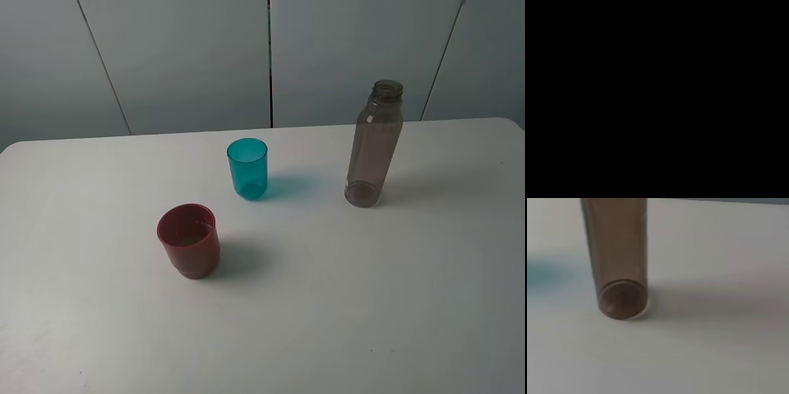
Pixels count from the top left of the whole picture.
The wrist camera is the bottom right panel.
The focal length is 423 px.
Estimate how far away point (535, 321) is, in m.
0.49
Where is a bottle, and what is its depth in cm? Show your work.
Location: (614, 242)
Endpoints: (586, 232), (646, 232)
Size in the image = 646 - 586 = 60 px
True size: about 5.8 cm
Depth = focal length * true size / size in the image = 423 * 5.8 / 60 = 40.9 cm
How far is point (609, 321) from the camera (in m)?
0.49
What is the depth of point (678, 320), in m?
0.49
